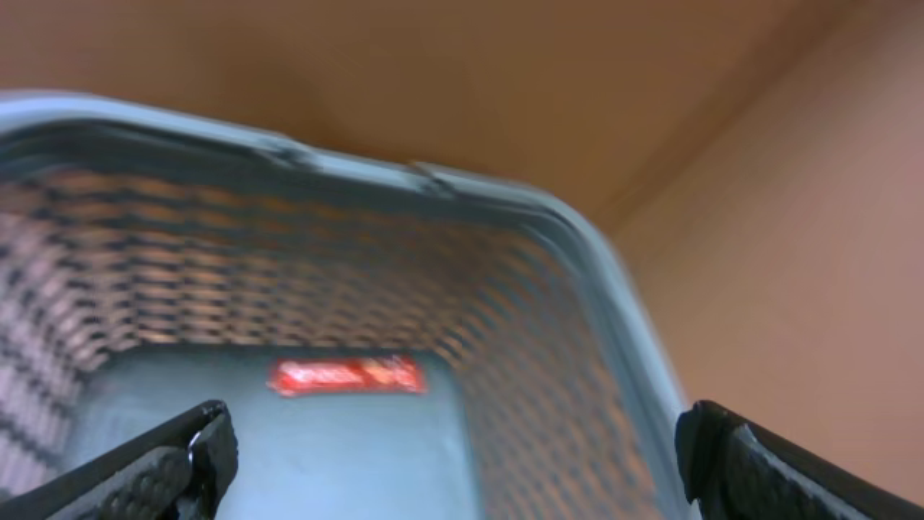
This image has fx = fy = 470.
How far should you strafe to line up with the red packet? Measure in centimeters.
left: 9.2 centimeters
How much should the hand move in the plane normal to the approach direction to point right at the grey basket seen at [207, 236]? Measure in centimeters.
left: 18.1 centimeters and down: 5.8 centimeters
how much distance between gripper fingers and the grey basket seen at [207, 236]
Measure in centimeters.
roughly 30.1 centimeters
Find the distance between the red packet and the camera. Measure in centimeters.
roughly 50.4 centimeters
